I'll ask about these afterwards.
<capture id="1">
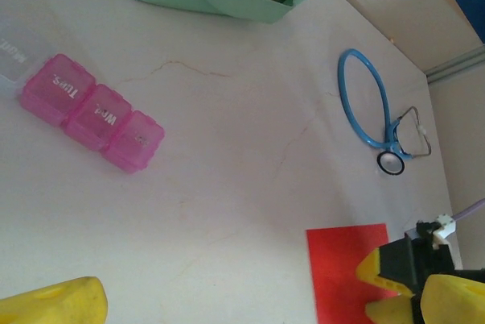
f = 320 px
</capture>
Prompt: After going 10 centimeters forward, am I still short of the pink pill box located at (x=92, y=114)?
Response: yes

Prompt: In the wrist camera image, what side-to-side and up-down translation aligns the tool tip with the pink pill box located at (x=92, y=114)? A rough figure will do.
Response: left 11 centimeters / up 2 centimeters

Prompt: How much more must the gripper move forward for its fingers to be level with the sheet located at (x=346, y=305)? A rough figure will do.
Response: about 21 centimeters

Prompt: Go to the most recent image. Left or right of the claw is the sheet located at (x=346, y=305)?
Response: right

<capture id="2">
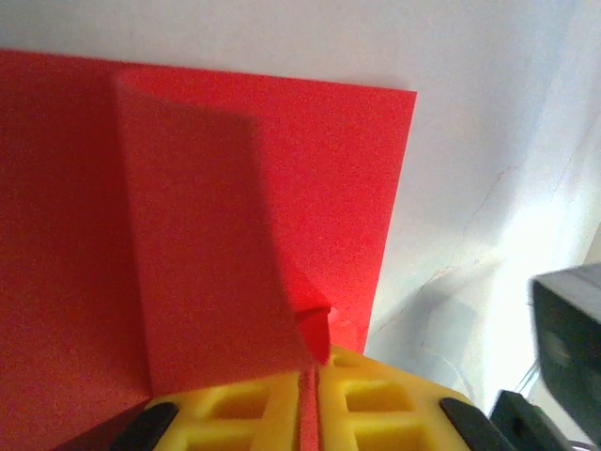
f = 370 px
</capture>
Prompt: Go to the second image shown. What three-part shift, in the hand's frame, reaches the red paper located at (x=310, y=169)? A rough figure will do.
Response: right 0 centimeters / up 5 centimeters / forward 0 centimeters

